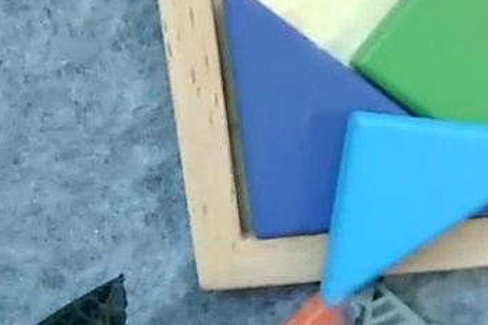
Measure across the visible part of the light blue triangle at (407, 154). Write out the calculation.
True size ≈ 2.2 cm
Opposite edges: (382, 115), (454, 226)
Size in pixels = √((454 - 382)² + (226 - 115)²) = 132 px
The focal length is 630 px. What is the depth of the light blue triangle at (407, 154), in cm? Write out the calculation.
Depth = focal length × true size / size in pixels = 630 × 2.2 / 132 = 10.5 cm
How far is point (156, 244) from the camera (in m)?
0.13
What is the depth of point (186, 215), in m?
0.13
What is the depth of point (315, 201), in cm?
11.7
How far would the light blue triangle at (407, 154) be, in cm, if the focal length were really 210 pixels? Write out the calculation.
Depth = focal length × true size / size in pixels = 210 × 2.2 / 132 = 3.5 cm
